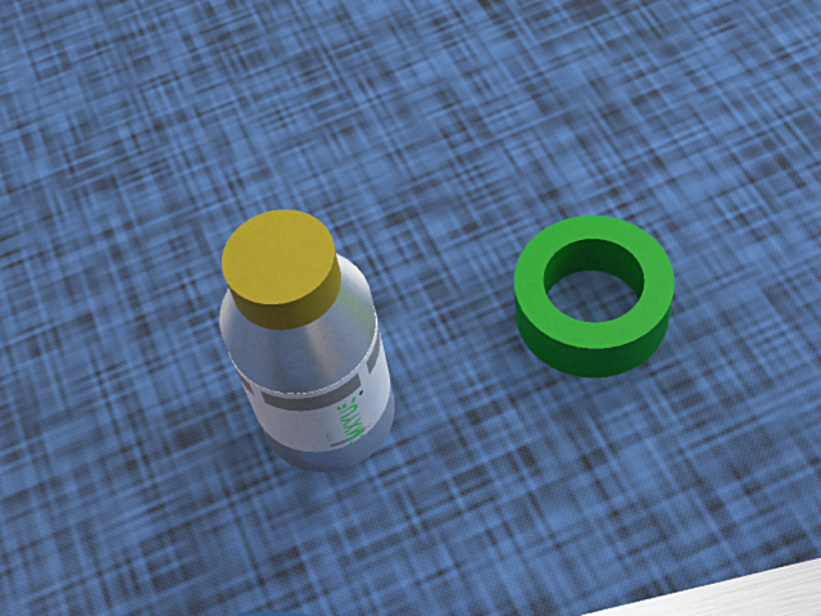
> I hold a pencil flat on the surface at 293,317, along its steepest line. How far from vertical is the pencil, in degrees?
0°
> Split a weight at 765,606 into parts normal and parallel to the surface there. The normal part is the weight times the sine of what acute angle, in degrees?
90°
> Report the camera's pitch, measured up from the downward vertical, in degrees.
32°
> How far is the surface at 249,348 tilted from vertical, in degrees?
26°
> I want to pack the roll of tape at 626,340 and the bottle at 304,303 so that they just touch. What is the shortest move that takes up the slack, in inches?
1.8in
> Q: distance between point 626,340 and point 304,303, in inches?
4.5in
